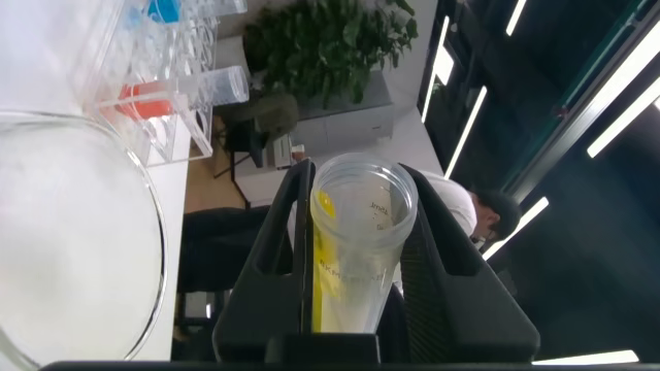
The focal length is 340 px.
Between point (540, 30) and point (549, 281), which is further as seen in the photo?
point (549, 281)

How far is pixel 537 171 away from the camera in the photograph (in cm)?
364.6

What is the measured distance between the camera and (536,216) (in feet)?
13.656

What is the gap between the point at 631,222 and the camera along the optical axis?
10.176ft

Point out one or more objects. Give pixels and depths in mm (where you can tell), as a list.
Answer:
- rack (165, 62): 390 mm
- yellow tube (355, 247)

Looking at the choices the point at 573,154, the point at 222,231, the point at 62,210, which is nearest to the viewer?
the point at 62,210

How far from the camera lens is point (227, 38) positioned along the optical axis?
2837 mm

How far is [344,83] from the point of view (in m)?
3.002

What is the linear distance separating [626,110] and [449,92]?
2.664 m

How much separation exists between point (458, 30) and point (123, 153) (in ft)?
18.013

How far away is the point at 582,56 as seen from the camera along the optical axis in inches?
125.44

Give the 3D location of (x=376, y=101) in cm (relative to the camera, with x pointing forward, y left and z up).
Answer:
(336.1, -49.7, 88.0)

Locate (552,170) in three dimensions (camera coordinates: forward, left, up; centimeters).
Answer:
(384.7, -260.6, 21.5)

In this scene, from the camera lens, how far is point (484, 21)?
432.8 centimetres

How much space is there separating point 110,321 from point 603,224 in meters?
4.312

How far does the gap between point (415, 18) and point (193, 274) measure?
290.0 centimetres

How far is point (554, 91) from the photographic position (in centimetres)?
352.0

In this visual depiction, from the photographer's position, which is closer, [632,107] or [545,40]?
[632,107]
